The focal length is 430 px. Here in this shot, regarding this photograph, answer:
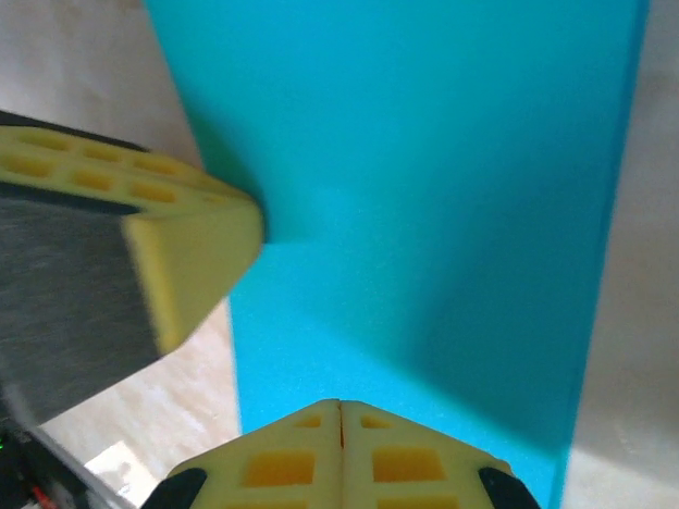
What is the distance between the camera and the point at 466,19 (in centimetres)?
7.4

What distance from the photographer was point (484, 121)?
7.8cm

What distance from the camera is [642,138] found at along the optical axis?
0.066 m

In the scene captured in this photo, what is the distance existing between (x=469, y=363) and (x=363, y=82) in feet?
0.214

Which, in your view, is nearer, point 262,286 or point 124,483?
point 262,286

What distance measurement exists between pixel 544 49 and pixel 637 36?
1.2 centimetres

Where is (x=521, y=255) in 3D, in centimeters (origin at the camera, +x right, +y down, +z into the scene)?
(3.5, 0.0, 8.2)

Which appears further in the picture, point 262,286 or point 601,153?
point 262,286

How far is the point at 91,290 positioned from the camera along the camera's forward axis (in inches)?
3.27

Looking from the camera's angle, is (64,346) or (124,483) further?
(124,483)

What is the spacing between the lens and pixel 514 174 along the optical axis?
3.08 inches

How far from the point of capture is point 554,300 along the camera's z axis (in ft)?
0.266

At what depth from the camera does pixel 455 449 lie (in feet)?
0.225

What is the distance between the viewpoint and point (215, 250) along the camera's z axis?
0.100m

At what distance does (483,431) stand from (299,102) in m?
0.088

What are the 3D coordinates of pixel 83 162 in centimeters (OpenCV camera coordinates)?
(-5.7, -2.1, 9.5)

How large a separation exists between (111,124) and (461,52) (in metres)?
0.120

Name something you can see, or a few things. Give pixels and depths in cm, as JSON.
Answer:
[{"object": "paper", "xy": [424, 190], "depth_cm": 8.9}]
